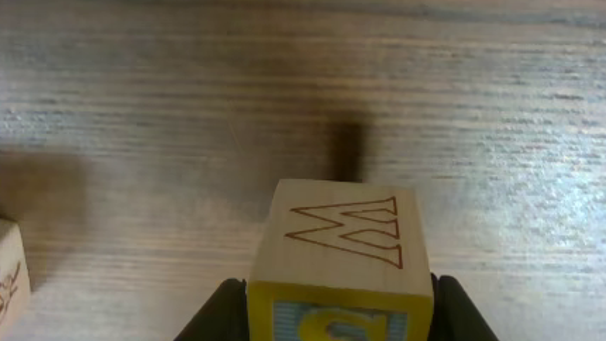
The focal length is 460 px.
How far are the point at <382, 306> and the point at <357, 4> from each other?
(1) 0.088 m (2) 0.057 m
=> 2
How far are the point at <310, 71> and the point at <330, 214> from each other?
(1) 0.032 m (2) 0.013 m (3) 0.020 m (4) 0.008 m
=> 1
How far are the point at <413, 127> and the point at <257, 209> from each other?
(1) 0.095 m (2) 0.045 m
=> 2
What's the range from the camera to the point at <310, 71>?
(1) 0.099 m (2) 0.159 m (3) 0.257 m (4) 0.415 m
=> 1
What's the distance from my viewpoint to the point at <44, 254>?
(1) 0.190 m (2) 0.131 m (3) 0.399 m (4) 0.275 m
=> 2
